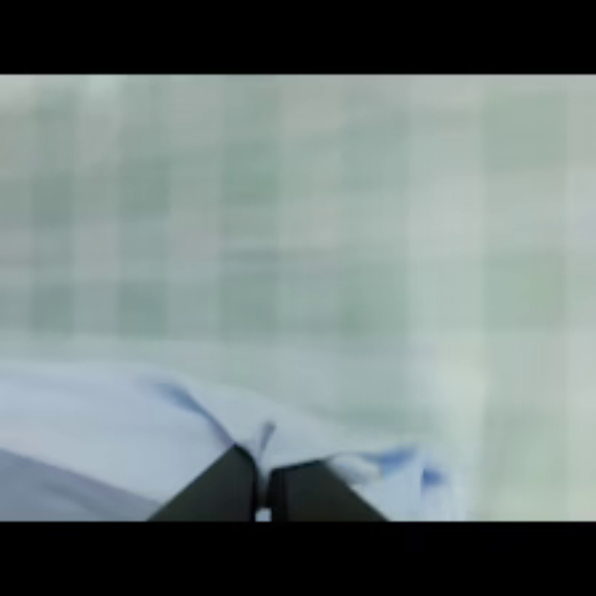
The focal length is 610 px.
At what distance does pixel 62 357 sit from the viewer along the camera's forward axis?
44.2 cm

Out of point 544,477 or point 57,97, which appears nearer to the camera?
point 544,477

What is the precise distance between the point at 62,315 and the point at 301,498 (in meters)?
0.343

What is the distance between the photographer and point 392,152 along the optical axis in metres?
0.351

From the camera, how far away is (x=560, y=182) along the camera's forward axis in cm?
31.6

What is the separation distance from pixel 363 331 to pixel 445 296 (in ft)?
0.164

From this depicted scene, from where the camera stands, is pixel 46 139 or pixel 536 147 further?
pixel 46 139

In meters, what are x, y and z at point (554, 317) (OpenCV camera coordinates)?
(0.152, -0.007, 0.314)

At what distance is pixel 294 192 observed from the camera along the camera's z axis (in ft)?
1.227

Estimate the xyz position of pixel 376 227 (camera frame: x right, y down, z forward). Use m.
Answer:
(0.068, -0.060, 0.353)

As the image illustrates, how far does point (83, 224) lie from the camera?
1.437 feet

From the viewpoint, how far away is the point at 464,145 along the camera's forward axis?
336mm

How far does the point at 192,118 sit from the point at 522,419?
0.899 ft

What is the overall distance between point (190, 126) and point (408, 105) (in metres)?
0.142

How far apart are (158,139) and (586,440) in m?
0.316

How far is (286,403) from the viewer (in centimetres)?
37.4

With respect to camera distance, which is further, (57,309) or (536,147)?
(57,309)

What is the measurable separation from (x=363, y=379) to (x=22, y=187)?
295mm

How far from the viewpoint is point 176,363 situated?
40.6 cm

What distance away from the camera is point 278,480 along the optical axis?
6.60 inches

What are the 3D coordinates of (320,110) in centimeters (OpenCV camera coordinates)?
(3.7, -13.4, 36.9)
